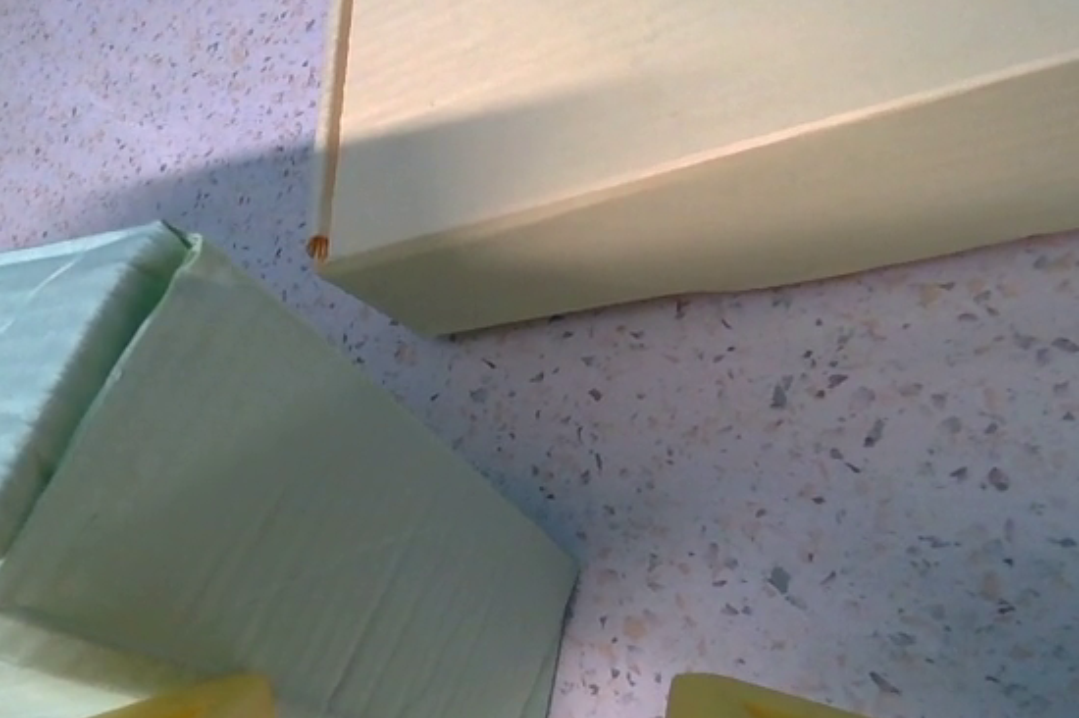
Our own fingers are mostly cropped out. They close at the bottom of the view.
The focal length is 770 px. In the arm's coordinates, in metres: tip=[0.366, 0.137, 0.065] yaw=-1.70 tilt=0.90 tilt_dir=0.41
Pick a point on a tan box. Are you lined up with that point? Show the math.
Tan box: pixel (707, 126)
Where the gripper would land, going straight down: (632, 691)
Offset right in the image ≈ 0.033 m
Offset up in the image ≈ 0.077 m
Image right, in the arm's axes = (cos(yaw), sin(yaw)) = (cos(-1.70), sin(-1.70)) = (-0.129, -0.992)
Image up, in the arm's axes = (-sin(yaw), cos(yaw)) = (0.992, -0.129)
Move = offset right · image right + offset up · image up = 0.033 · (-0.129, -0.992) + 0.077 · (0.992, -0.129) = (0.072, -0.043) m
Target = tip + move = (0.366, 0.137) + (0.072, -0.043) = (0.438, 0.094) m
Distance to move = √(0.072² + (-0.043)²) = 0.084 m
Lined up (within 0.02 m)? 0.084 ≥ 0.02, so no
